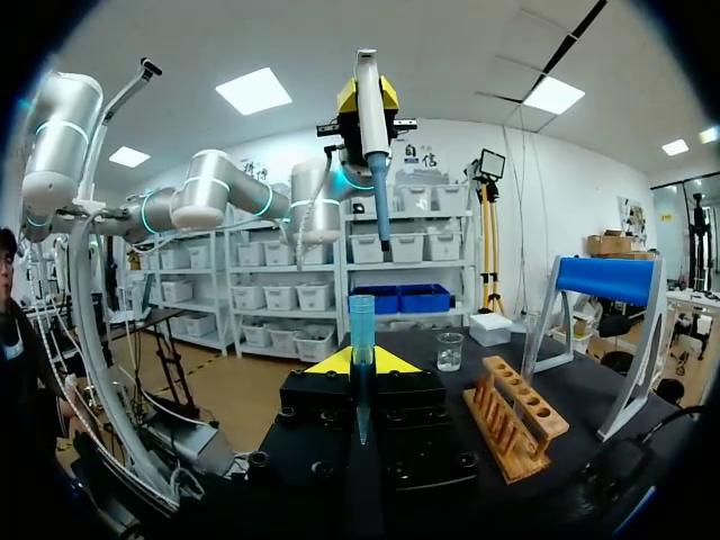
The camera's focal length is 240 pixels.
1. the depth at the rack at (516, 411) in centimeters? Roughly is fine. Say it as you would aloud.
Twenty-four centimetres
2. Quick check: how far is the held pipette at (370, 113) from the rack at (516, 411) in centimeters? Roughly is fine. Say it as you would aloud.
Forty-two centimetres
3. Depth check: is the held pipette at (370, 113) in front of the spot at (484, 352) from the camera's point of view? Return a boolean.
True
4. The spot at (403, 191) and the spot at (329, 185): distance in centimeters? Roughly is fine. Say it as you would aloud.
One hundred sixty centimetres
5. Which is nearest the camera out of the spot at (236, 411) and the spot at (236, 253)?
The spot at (236, 411)
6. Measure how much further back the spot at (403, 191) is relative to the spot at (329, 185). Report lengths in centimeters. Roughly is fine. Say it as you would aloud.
One hundred forty-eight centimetres
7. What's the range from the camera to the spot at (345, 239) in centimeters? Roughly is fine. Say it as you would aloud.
Two hundred four centimetres
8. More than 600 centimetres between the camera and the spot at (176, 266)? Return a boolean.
False
